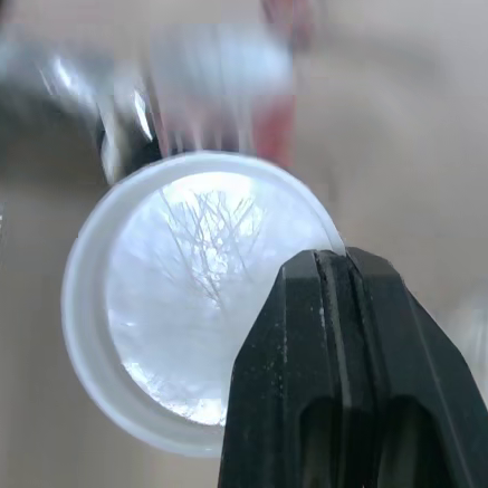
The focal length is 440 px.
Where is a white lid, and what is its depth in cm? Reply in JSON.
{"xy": [176, 256], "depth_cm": 10.9}
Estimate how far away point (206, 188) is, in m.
0.107
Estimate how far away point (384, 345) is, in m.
0.062
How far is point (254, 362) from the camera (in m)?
0.062
